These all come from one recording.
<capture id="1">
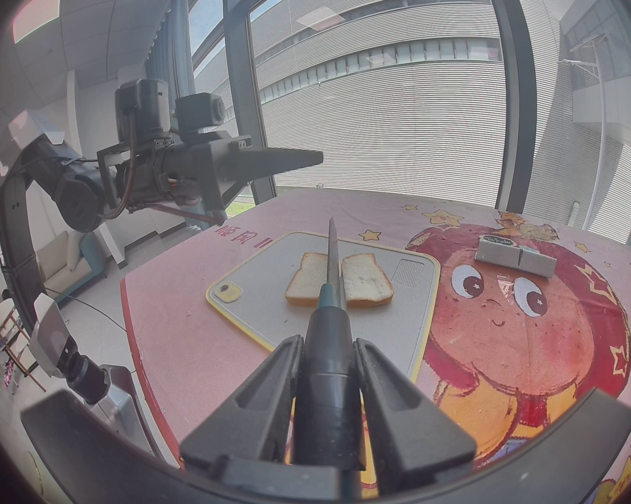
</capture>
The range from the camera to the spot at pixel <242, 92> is 1016 mm.
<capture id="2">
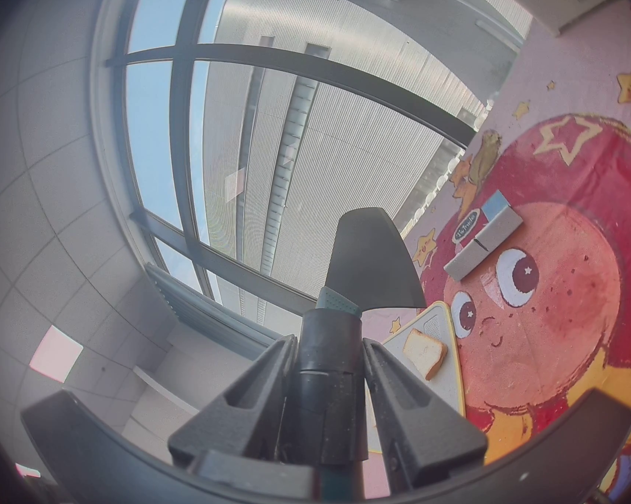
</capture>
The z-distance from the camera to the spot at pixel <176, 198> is 1371 mm.
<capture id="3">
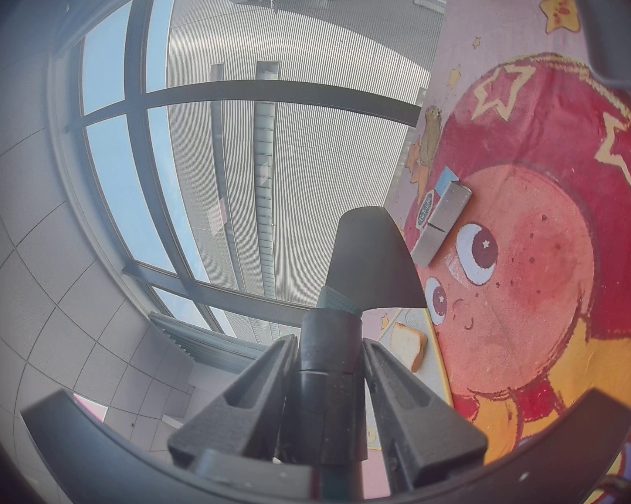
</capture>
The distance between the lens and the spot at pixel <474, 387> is 108 mm.
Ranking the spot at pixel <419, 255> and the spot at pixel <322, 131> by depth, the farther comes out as the spot at pixel <322, 131>.
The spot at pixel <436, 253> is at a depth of 216 mm.
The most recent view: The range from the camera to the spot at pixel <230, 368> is 2769 mm.
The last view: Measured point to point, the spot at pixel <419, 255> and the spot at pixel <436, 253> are 23 mm apart.
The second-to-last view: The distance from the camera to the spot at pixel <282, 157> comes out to 923 mm.
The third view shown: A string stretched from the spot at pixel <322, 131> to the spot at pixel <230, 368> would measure 3479 mm.
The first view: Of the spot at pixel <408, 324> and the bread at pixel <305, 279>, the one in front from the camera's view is the spot at pixel <408, 324>.
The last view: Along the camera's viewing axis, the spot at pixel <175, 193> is 1053 mm out.
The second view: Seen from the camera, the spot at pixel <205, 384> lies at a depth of 2714 mm.
